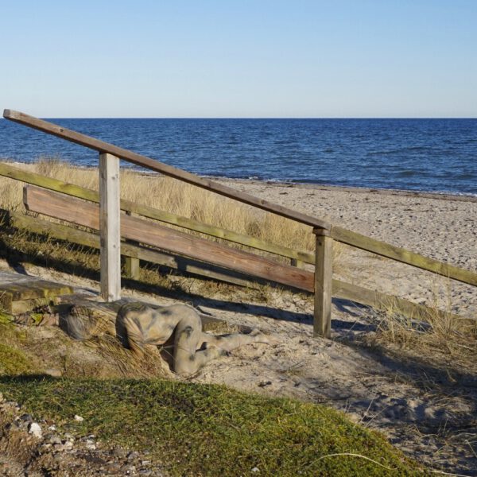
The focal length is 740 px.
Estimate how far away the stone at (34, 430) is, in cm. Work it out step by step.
Opposite edges: (35, 422), (35, 437)
Physical size ≈ 7.0 cm
Apparent size = 437 − 422 = 15 px
Distance = focal length × physical size / apparent size = 740 × 7.0 / 15 = 345.3 cm
